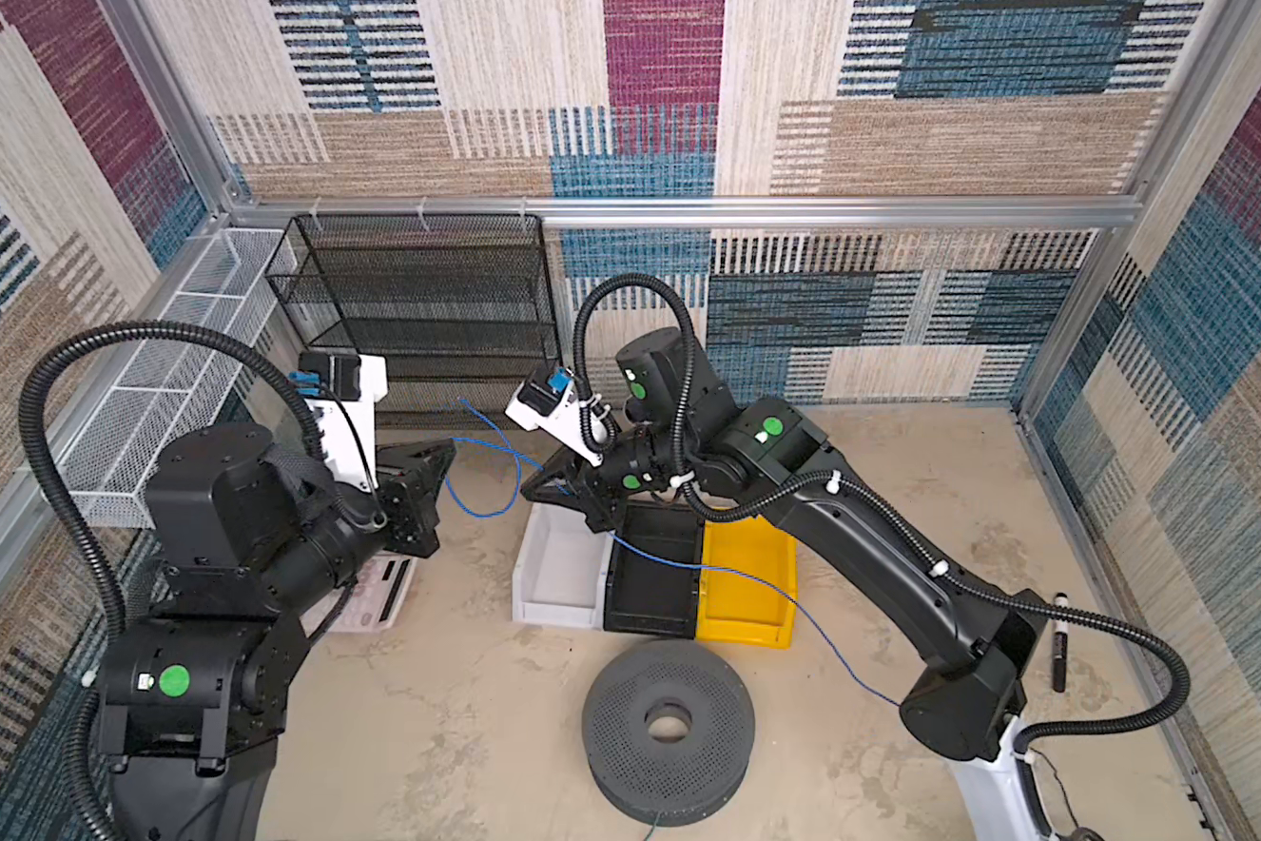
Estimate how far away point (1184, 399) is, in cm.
91.7
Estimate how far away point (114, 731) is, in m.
0.357
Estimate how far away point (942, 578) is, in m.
0.512
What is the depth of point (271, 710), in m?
0.396
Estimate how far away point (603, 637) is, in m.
0.945
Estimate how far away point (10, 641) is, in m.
0.632
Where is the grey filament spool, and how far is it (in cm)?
(645, 778), 78.4 cm
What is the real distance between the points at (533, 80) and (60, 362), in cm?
66.2
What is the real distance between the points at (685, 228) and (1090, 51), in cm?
52.5
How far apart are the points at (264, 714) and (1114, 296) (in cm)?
117.3
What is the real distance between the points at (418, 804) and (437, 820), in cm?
3.1
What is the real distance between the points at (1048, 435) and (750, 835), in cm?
85.9
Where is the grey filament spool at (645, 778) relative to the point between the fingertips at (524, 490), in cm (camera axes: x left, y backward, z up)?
-11.5, -8.6, -31.4
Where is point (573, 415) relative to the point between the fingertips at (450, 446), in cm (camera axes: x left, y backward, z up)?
-9.8, -2.3, 2.8
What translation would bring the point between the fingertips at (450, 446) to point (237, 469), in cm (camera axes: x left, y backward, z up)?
5.4, 20.4, -2.2
